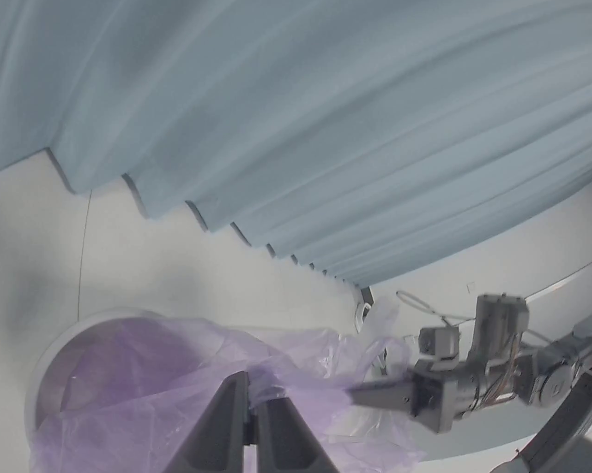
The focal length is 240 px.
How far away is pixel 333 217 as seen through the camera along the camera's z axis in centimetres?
86.2

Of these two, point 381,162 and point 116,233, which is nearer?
point 116,233

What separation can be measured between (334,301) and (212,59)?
1423 millimetres

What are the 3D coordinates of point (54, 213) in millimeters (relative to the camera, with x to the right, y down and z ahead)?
(-466, -55, 319)

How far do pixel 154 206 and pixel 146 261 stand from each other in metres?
0.13

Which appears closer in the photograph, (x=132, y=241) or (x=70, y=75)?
(x=70, y=75)

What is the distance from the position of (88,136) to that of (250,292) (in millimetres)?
647

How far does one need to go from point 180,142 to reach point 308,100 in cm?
24.9

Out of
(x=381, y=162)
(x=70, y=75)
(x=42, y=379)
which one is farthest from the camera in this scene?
(x=381, y=162)

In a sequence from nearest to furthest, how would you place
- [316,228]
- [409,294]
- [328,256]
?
[316,228] → [328,256] → [409,294]

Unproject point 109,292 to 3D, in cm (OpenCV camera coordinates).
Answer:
(-36.7, 10.9, 37.5)

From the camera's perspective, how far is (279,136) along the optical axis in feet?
1.66

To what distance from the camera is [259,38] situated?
303mm

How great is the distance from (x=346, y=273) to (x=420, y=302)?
2.755ft

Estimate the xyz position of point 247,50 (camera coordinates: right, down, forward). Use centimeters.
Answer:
(-6.2, -29.0, 31.4)

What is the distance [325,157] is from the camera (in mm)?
539

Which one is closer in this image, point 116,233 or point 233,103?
point 233,103

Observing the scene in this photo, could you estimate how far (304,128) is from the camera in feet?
1.69

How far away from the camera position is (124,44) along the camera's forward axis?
0.22 meters

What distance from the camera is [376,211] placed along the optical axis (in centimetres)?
85.2

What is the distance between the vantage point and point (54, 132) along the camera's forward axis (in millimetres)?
295

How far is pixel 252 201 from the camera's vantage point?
61.6 centimetres

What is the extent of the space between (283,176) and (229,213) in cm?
19.1
